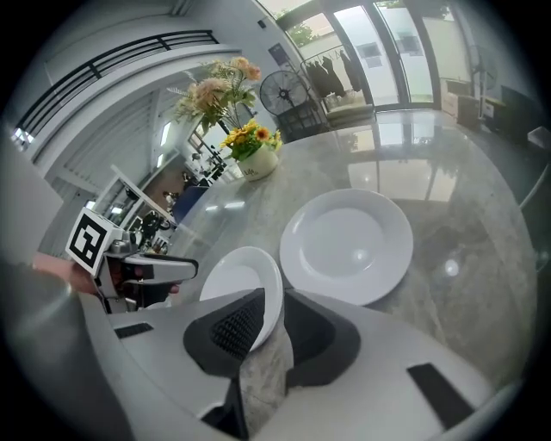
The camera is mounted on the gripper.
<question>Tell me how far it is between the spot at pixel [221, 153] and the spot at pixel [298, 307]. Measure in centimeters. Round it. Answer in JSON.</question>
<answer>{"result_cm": 557}</answer>
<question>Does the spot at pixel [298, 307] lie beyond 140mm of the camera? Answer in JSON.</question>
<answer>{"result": false}</answer>
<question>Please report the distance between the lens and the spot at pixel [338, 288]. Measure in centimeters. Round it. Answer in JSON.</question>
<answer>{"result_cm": 11}</answer>
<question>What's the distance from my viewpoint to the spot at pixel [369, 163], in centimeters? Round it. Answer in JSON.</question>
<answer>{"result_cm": 19}</answer>
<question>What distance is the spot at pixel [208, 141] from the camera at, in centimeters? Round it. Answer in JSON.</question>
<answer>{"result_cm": 417}</answer>
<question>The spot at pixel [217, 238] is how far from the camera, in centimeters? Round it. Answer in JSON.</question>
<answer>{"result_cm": 31}</answer>
